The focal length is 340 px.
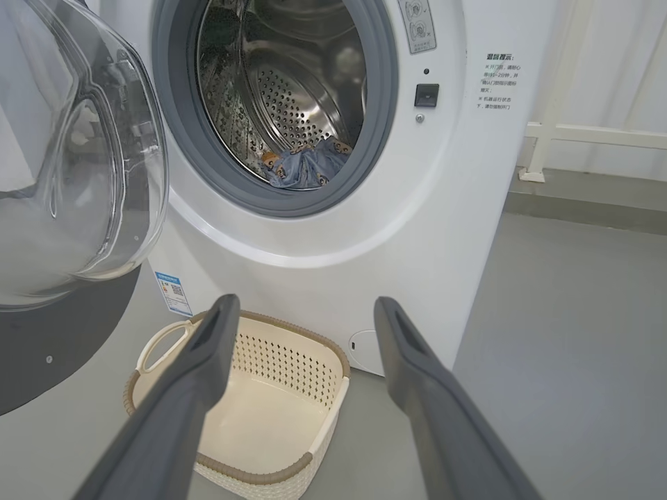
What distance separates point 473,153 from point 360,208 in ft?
0.474

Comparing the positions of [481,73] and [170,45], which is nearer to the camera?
[481,73]

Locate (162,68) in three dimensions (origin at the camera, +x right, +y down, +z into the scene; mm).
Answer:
(-221, -237, 418)

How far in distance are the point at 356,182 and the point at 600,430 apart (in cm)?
51.4

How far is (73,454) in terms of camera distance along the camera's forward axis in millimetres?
467

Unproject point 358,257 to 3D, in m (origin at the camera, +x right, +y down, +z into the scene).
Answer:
(0.033, 0.011, 0.458)

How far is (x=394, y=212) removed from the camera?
425 millimetres

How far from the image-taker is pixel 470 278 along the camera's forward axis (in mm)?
419

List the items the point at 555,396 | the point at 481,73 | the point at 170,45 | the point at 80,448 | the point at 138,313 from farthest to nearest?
the point at 138,313 > the point at 555,396 > the point at 80,448 > the point at 170,45 > the point at 481,73

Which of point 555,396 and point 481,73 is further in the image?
point 555,396

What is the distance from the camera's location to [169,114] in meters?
0.447

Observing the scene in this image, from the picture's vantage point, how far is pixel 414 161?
387mm

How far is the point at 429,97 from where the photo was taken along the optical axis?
0.347 metres

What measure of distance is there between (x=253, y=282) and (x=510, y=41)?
17.48 inches

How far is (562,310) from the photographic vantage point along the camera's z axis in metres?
0.754

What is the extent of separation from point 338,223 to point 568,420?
0.460m

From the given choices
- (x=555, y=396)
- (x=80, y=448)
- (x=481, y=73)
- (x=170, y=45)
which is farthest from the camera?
(x=555, y=396)

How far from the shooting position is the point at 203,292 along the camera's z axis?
0.621 m

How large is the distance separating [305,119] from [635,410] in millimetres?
764

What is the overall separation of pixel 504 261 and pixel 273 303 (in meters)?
0.624

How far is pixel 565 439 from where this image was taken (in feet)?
1.690

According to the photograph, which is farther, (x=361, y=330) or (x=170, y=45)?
(x=361, y=330)

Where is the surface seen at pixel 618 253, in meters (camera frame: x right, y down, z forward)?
(0.731, 0.008, 0.940)
